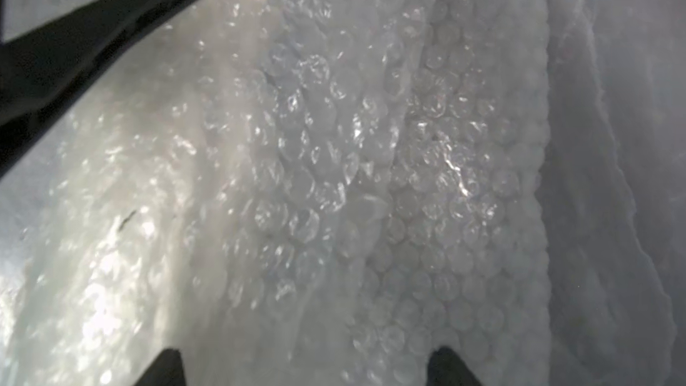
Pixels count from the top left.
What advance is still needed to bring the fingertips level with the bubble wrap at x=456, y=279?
about 69 millimeters

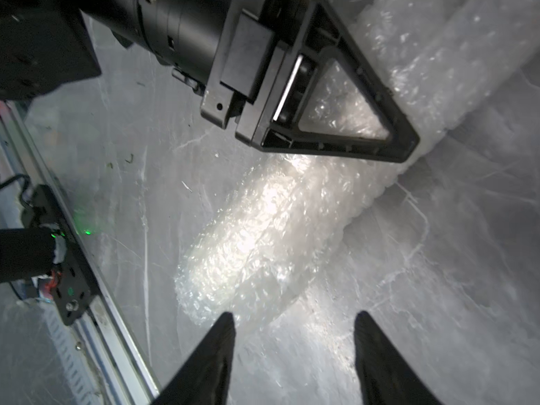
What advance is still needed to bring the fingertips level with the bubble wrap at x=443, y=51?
about 60 millimeters

